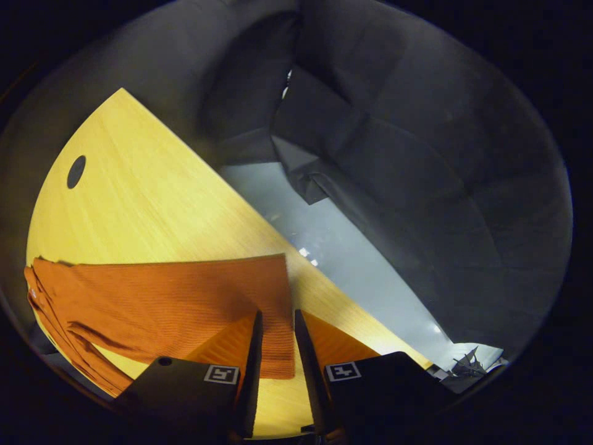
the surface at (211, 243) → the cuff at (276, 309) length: 7.7 centimetres
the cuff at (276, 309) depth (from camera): 13.8 centimetres
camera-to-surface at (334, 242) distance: 101.5 centimetres
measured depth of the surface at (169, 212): 14.4 centimetres
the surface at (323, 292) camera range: 14.2 centimetres
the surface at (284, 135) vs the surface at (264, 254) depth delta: 60.6 centimetres
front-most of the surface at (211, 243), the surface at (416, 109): The surface at (211, 243)
